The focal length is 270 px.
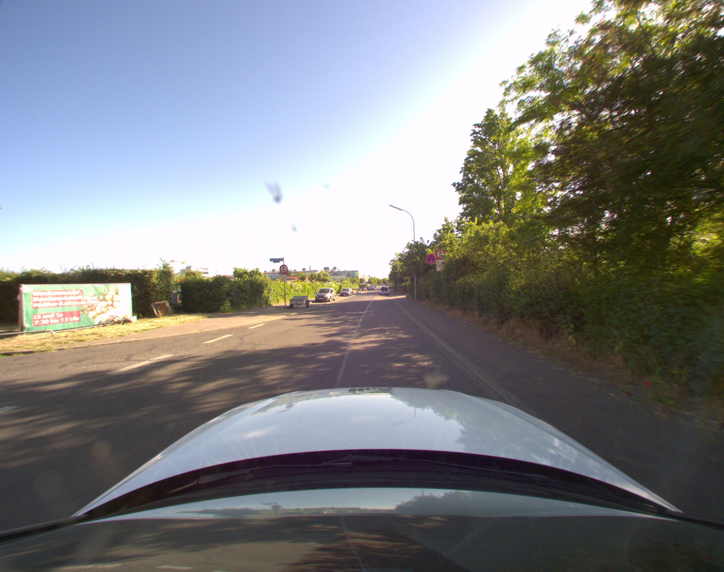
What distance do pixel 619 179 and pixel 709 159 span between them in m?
0.74

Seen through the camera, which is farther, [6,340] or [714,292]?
[6,340]

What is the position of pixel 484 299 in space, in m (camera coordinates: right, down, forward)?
(3.96, 0.50, 9.12)

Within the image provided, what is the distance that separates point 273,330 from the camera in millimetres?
9989

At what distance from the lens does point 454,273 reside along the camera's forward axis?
13.7 m

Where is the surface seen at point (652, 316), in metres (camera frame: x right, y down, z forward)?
(3.84, 0.42, 3.64)

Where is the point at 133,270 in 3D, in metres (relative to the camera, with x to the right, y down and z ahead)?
(-12.46, -0.73, 14.45)

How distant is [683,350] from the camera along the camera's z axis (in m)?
3.32

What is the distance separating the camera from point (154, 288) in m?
14.8

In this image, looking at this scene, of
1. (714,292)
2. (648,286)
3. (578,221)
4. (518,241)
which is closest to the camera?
(714,292)

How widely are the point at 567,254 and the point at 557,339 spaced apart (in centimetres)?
240

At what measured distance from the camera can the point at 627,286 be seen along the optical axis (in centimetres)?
399

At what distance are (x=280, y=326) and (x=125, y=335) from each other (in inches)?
210

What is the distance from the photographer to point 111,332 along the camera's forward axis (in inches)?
398

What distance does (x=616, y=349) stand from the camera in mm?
4183

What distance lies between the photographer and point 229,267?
118 ft

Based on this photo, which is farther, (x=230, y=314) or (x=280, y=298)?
(x=280, y=298)

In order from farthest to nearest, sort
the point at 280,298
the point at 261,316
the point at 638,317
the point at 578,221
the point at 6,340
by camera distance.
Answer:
1. the point at 280,298
2. the point at 261,316
3. the point at 6,340
4. the point at 578,221
5. the point at 638,317

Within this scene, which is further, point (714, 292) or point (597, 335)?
point (597, 335)

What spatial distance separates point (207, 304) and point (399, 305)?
12.8 meters

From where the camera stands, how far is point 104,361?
20.5 ft

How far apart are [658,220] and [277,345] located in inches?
323

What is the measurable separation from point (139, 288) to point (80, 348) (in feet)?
25.2
